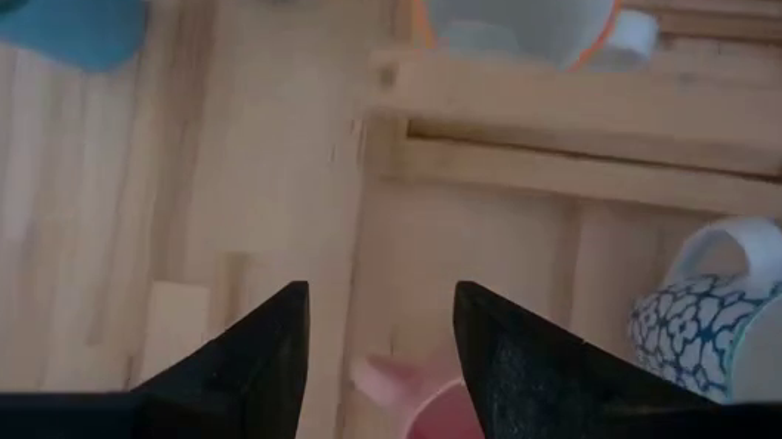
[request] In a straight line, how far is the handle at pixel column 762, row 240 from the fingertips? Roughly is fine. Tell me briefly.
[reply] approx 19 cm
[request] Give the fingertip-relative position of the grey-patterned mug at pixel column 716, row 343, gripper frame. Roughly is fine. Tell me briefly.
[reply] Shift 14 cm right, 6 cm down and 7 cm forward.
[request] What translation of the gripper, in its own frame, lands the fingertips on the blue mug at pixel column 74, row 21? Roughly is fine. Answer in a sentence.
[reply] The gripper should go 16 cm left, 7 cm up and 19 cm forward.
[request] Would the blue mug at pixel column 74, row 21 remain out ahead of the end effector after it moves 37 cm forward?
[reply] no
